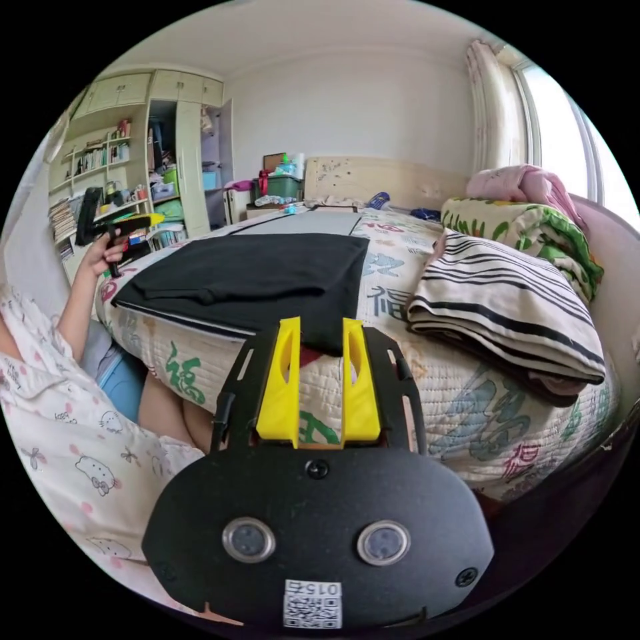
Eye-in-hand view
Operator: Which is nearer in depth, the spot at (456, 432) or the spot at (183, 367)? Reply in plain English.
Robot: Of the spot at (456, 432) and the spot at (183, 367), the lower depth value goes to the spot at (456, 432).
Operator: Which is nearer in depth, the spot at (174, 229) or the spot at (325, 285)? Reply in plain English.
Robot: Of the spot at (174, 229) and the spot at (325, 285), the lower depth value goes to the spot at (325, 285).
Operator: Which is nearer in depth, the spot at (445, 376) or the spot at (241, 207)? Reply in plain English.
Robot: Of the spot at (445, 376) and the spot at (241, 207), the lower depth value goes to the spot at (445, 376).
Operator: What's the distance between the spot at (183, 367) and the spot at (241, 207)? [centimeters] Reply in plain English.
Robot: Measured point to point, the spot at (183, 367) and the spot at (241, 207) are 231.6 centimetres apart.
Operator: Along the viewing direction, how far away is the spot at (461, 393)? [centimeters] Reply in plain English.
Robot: In camera coordinates, the spot at (461, 393) has a depth of 14.7 centimetres.
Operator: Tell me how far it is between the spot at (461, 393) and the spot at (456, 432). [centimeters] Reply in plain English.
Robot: The straight-line distance between the spot at (461, 393) and the spot at (456, 432) is 3.9 centimetres.
